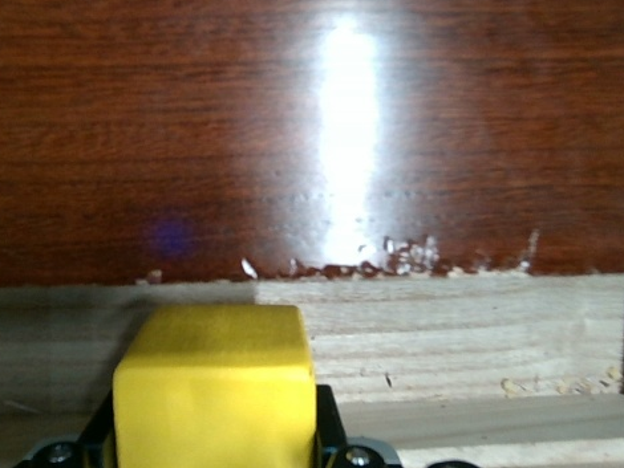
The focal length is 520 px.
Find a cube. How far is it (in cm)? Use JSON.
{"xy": [214, 424], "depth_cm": 12.7}
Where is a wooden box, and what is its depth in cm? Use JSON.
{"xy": [256, 92], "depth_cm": 11.7}
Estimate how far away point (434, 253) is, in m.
0.12
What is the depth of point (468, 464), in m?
0.11
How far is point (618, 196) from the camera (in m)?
0.13
